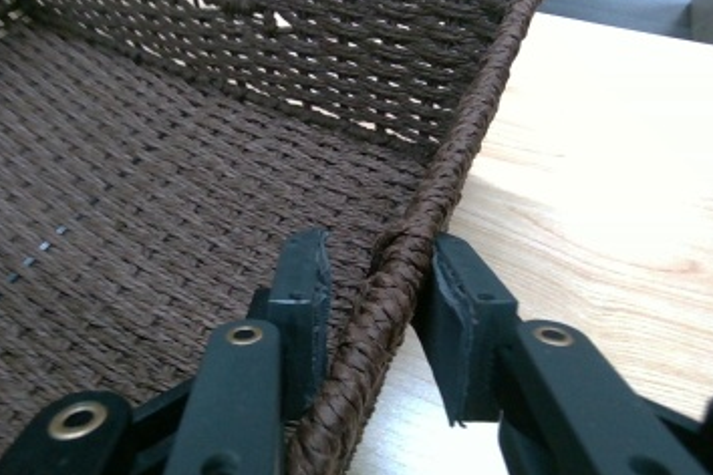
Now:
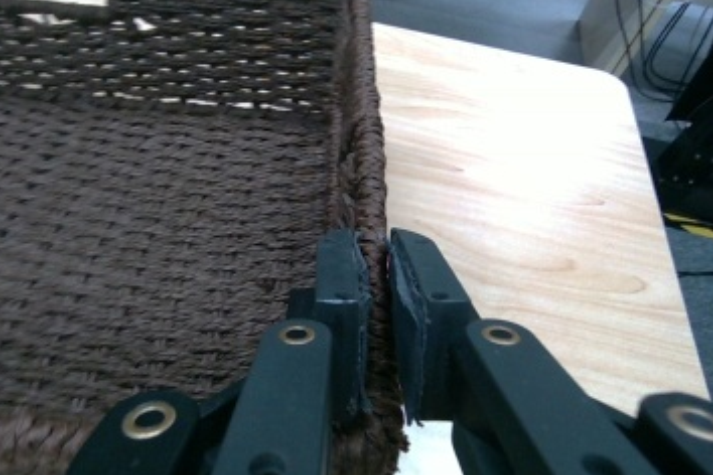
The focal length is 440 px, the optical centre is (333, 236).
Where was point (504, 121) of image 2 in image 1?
[615, 106]
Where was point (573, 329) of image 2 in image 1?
[696, 338]
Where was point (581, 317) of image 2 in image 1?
[706, 326]
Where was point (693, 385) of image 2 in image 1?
out of view
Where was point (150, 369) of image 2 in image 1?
hidden
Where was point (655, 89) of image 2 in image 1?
out of view
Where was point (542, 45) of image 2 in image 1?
[644, 31]
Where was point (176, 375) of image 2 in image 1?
hidden
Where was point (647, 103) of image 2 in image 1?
out of view
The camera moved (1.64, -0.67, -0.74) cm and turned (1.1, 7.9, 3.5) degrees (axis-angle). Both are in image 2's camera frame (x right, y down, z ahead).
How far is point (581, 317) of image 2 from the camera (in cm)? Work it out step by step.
In image 1: (706, 326)
Lens distortion: small
Corrected for the turn = (706, 326) rotated by (-1.1, -7.9, -3.5) degrees = (618, 307)
Parallax in x = 618 − 581 = 37 px
Pixels from centre = 618 − 333 = 285 px
Depth = (focal length × move right − pixels from centre × move ahead) ÷ parallax = (440 × 1.64 − 285 × (-0.74)) ÷ 37 = (721.6 − (-210.9)) ÷ 37 = 932.5 ÷ 37 = 25.2 cm
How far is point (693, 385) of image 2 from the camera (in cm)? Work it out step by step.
In image 1: out of view, so can't triangulate
Estimated depth ≈ 22.4 cm
